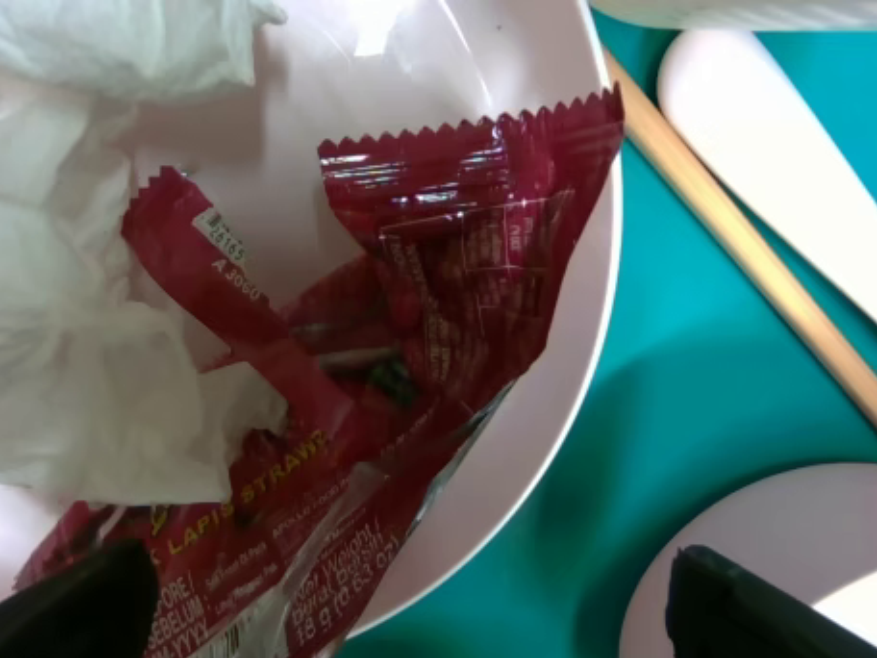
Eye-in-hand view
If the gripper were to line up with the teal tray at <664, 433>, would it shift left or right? Right.
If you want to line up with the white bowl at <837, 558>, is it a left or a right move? Right.
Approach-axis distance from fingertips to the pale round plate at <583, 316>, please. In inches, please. About 1.4 in.
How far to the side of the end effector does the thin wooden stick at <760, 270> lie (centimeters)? Right: 7.5 cm.
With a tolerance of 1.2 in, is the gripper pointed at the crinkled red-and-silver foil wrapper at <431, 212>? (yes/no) No.
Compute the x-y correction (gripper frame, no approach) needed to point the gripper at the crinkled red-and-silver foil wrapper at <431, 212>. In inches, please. Right: 0.1 in, then up: 1.9 in.
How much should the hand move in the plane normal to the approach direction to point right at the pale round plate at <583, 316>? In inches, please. Right: 1.3 in, then up: 1.0 in.
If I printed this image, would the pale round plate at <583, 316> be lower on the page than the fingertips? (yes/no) No.
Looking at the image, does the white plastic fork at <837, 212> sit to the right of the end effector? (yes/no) Yes.
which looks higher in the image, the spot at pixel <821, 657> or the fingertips The fingertips.
